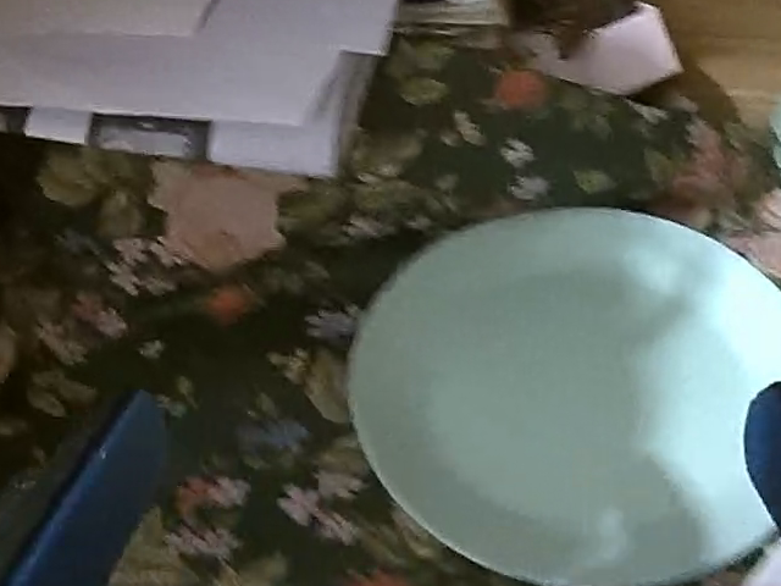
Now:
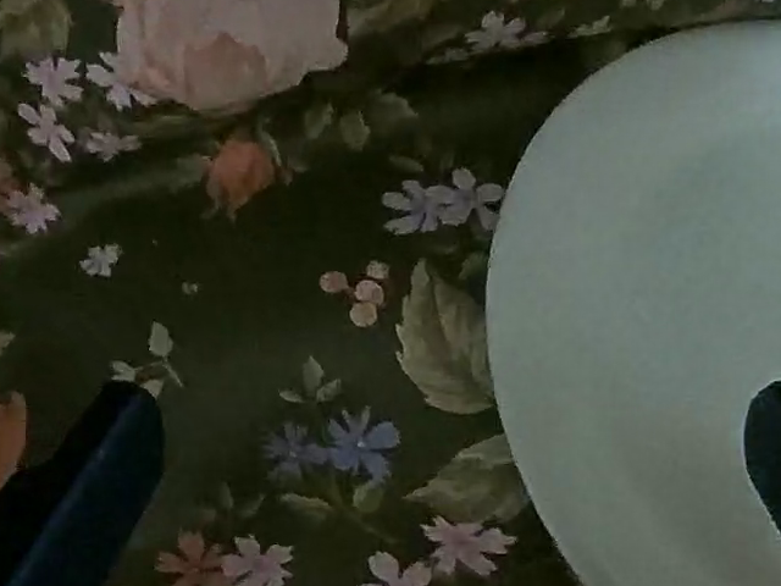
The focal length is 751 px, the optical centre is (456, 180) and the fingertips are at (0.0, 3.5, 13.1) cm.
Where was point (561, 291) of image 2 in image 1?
[394, 363]
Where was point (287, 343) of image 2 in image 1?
[251, 387]
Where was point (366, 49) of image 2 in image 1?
[294, 237]
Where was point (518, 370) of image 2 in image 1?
[366, 403]
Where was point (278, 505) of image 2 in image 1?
[241, 463]
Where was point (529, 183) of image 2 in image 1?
[380, 307]
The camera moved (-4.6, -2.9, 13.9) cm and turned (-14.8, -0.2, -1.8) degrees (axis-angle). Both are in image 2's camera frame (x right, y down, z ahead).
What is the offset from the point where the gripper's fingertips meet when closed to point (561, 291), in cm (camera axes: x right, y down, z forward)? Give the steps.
In image 1: (394, 363)
Lens distortion: small
With the camera's turn undone = (394, 363) rotated by (14.8, 0.2, 1.8) degrees = (396, 164)
Parallax in x = 396 - 561 = -165 px
Pixels from centre = 396 - 456 = -60 px
Depth = (focal length × move right - pixels from centre × move ahead) / parallax = (751 × (-4.6) - (-60) × 13.9) / (-165) = (-3454.6 - (-834)) / (-165) = -2620.6 / (-165) = 15.9 cm
Right of the camera = (x - centre x) × depth / focal length = (561 - 456) × 15.9 / 751 = 2.2 cm
Down from the camera = (y - centre y) × depth / focal length = (291 - 180) × 15.9 / 751 = 2.4 cm
From the fingertips = (right, down, depth) - fingertips = (2.2, 2.4, 15.9) - (0.0, 3.5, 13.1) = (2.2, -1.1, 2.8) cm
Between the fingers? no
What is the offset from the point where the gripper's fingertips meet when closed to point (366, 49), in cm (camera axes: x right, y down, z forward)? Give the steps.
In image 1: (294, 237)
Lens distortion: too large to triangulate
Depth ≈ 15.3 cm
Right of the camera = (x - centre x) × depth / focal length = (366 - 456) × 15.3 / 751 = -1.8 cm
Down from the camera = (y - centre y) × depth / focal length = (49 - 180) × 15.3 / 751 = -2.7 cm
From the fingertips = (right, down, depth) - fingertips = (-1.8, -2.7, 15.3) - (0.0, 3.5, 13.1) = (-1.8, -6.2, 2.2) cm
Between the fingers? no
